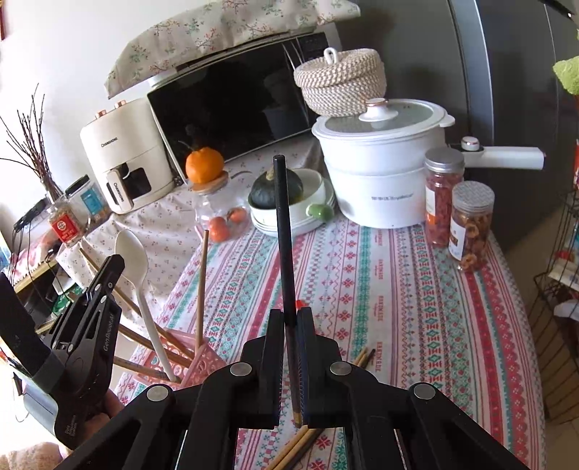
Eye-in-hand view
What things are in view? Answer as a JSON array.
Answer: ["black gripper", "patterned tablecloth", "white pot with lid", "woven lidded basket", "jars", "small orange pumpkin", "dark green squash", "white spoon", "pink basket", "chopsticks", "microwave", "white kitchen appliance", "dry twigs", "wire rack"]
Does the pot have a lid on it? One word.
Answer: Yes
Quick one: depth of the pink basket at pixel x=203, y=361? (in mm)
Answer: 249mm
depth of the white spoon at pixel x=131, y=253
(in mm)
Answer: 233mm
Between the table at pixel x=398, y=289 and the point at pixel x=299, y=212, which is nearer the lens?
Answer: the table
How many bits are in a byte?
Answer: Eight bits
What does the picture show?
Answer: A black gripper reaches over a table with a patterned cloth, holding a white pot, jars, a pink basket of utensils and other kitchen items.
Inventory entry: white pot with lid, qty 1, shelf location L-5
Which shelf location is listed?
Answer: The listed shelf location is L-5.
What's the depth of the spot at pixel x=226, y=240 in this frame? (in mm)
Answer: 575mm
